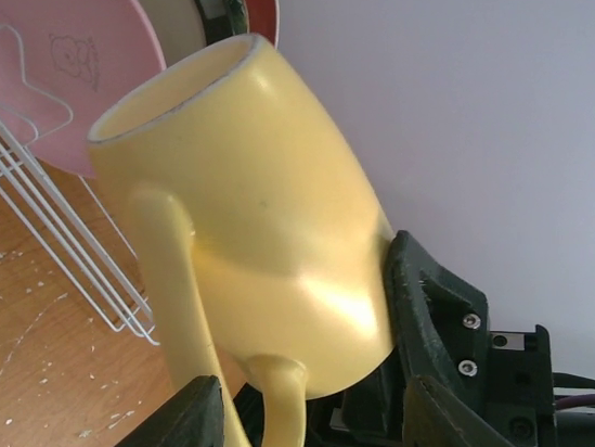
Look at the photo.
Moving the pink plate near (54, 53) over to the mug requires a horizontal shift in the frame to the right.
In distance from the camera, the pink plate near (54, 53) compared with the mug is farther.
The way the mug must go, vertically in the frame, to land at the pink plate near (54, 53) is up.
